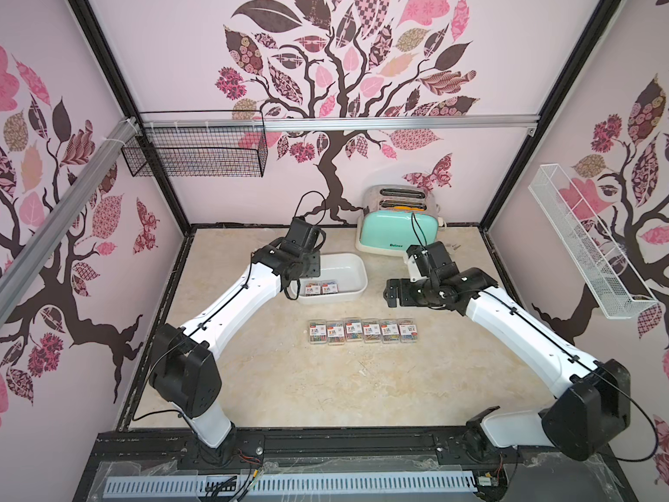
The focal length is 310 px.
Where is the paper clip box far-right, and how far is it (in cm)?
(353, 327), 93.3 cm
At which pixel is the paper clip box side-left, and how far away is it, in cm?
(336, 329), 93.0 cm
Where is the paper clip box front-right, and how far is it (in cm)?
(408, 333), 92.8 cm
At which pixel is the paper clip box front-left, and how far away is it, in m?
(317, 329), 0.931 m
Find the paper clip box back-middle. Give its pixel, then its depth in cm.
(390, 327), 93.0 cm
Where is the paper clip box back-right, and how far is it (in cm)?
(372, 328), 93.3 cm
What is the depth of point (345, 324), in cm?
94.5
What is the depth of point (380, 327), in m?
0.935
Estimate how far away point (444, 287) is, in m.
0.578
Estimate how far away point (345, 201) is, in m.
1.205
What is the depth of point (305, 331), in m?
0.955
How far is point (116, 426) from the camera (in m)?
0.836
